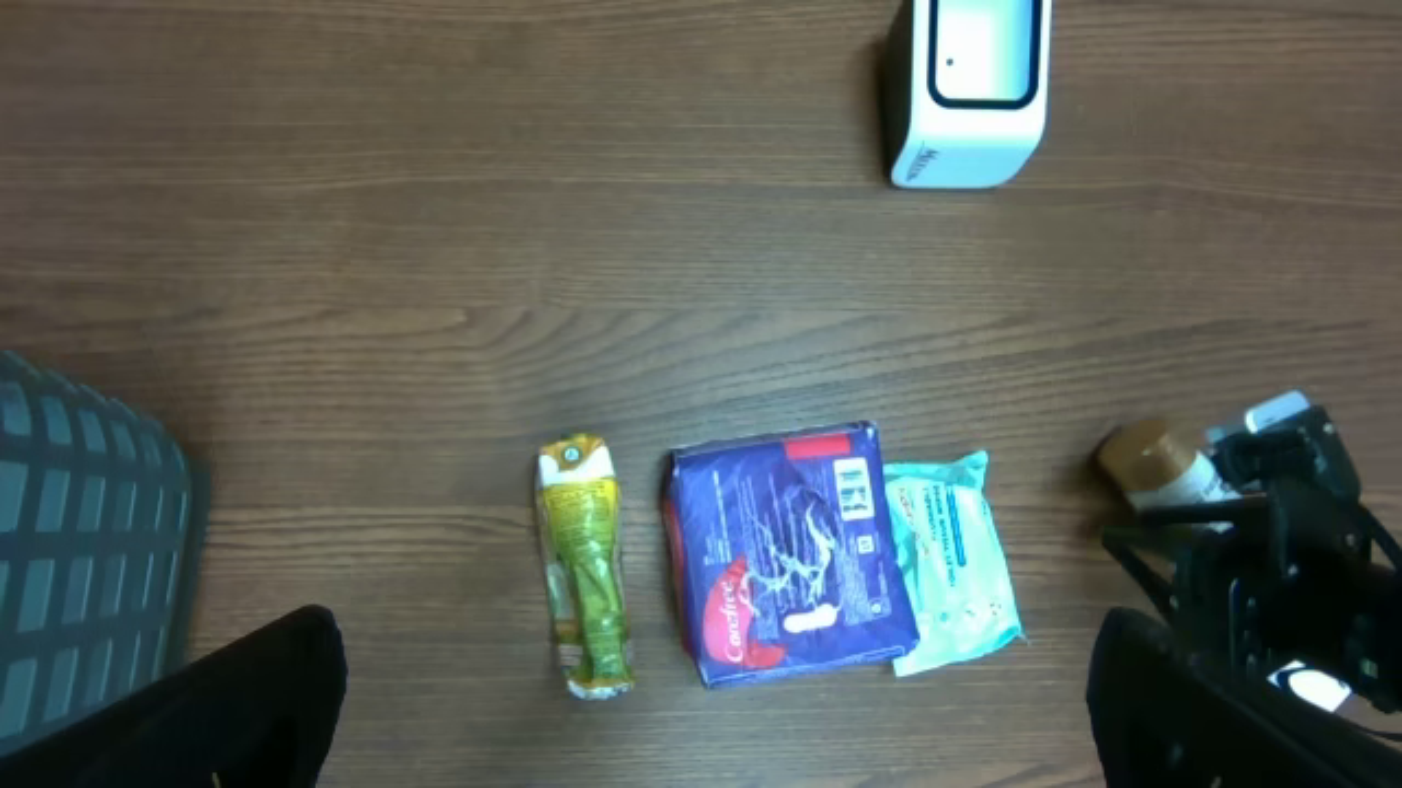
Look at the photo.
the purple packet @ (785, 572) physical width ... 0.12 m.
